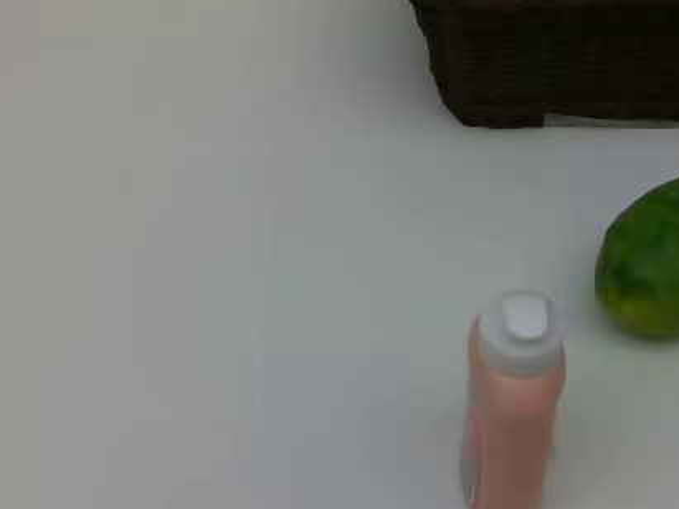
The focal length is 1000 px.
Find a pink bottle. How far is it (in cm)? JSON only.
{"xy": [512, 410], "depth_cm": 33.0}
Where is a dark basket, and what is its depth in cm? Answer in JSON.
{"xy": [660, 22], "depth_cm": 47.3}
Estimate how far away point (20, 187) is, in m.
0.516
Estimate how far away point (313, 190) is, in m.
0.517
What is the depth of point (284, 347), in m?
0.454
